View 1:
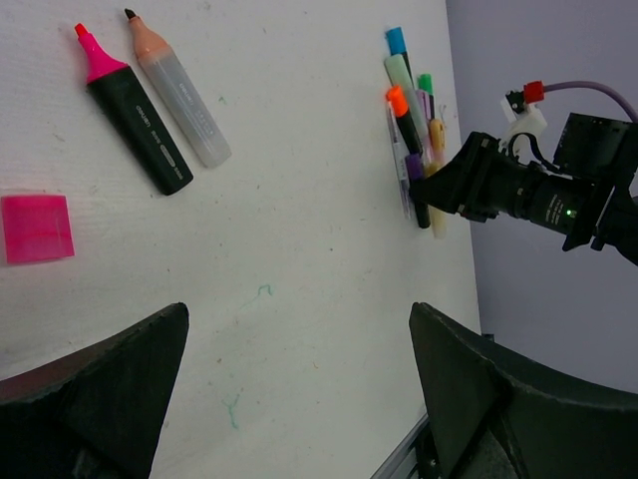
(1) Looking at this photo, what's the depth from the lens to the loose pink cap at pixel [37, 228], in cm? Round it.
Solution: 18 cm from the camera.
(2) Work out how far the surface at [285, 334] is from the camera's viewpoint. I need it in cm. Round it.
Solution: That's 32 cm.
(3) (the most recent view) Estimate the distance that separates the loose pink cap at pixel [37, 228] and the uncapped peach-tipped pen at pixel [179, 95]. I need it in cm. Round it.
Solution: Best guess: 12 cm.
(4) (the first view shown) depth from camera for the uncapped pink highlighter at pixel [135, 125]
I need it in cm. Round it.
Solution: Approximately 22 cm.
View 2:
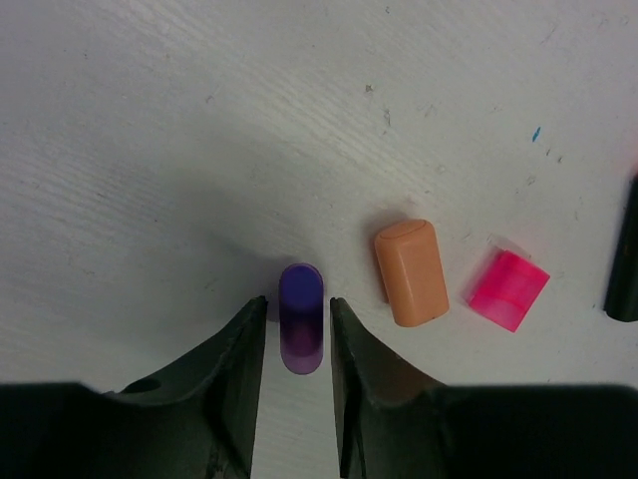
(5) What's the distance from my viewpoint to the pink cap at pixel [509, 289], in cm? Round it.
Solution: 17 cm.
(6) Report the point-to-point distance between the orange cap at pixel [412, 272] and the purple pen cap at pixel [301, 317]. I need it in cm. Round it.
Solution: Around 4 cm.
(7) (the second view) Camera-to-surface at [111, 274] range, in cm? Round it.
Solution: I'd estimate 13 cm.
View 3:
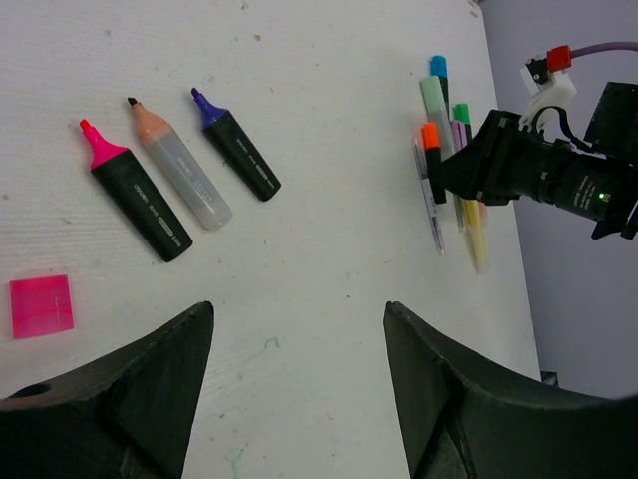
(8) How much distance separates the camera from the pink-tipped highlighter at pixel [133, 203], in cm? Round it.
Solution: About 24 cm.
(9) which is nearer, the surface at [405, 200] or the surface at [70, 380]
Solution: The surface at [70, 380], it seems.
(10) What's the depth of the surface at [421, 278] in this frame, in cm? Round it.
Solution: I'd say 47 cm.
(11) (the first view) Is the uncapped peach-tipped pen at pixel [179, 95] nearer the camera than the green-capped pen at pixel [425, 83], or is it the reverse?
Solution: The uncapped peach-tipped pen, by the look of it.
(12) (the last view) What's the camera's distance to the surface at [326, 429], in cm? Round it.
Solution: Around 34 cm.
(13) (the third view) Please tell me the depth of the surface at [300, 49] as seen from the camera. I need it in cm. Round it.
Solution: Roughly 37 cm.
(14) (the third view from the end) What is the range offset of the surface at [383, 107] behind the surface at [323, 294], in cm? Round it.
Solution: 13 cm more distance.
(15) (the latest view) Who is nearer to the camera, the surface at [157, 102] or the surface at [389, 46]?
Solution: The surface at [157, 102] is closer.
